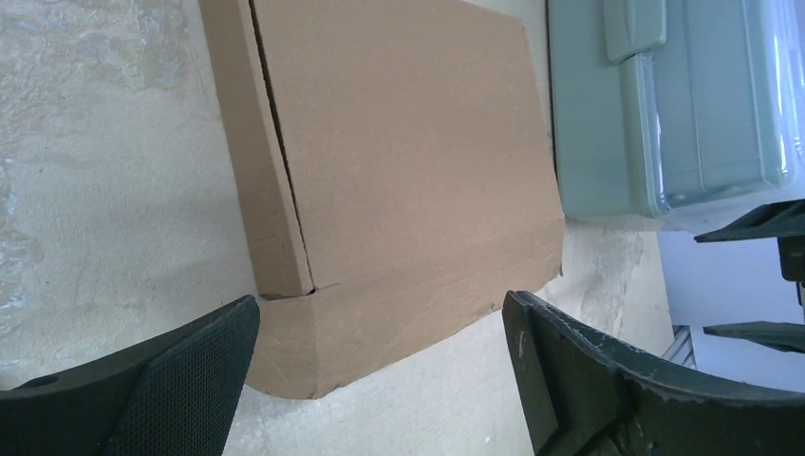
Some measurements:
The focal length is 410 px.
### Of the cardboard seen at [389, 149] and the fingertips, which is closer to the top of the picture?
The cardboard seen at [389, 149].

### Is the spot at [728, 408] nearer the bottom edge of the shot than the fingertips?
Yes.

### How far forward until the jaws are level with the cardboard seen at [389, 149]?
About 12.0 cm.

